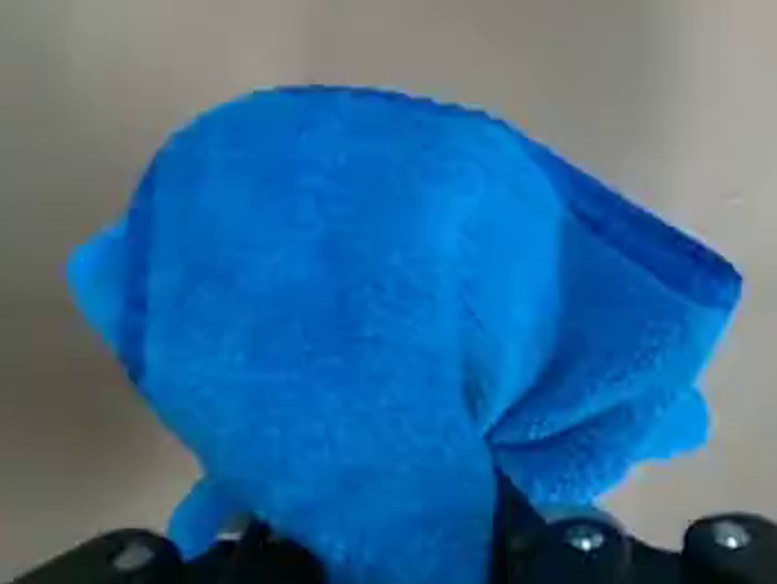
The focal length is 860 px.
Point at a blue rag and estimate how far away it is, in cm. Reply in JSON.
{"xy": [371, 300], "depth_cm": 10.5}
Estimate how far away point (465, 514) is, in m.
0.10
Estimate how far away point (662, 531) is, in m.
0.31
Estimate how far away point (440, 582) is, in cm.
10.5
